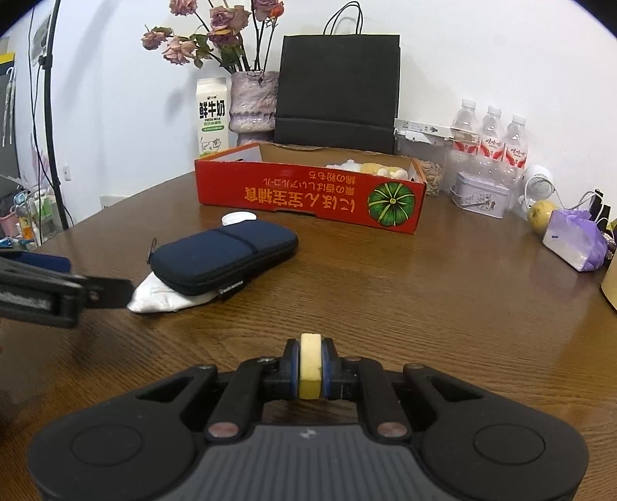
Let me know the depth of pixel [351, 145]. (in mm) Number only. 525
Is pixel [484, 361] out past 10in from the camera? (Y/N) N
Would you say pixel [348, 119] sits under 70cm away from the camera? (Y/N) Y
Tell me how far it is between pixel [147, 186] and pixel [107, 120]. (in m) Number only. 0.384
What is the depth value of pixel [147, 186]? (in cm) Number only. 91.7
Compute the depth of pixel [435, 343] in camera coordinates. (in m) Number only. 0.194
